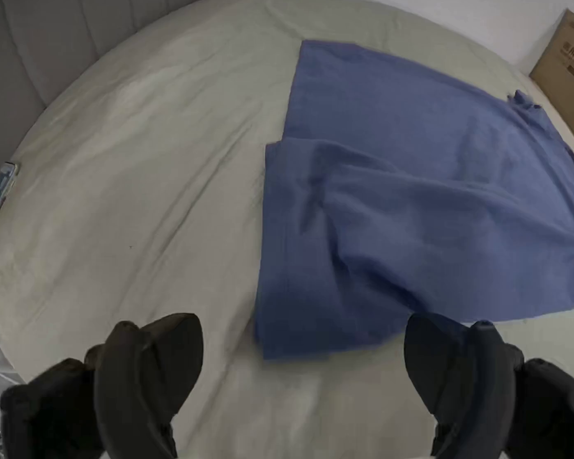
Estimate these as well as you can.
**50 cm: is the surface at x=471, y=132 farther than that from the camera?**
no

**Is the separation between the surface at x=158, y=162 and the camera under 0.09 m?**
no

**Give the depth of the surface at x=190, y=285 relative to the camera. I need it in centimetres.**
13.5 cm

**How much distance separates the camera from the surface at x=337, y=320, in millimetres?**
126 mm

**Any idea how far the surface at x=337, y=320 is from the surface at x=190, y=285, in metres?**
0.090 m

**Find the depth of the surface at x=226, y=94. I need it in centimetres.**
21.3 cm

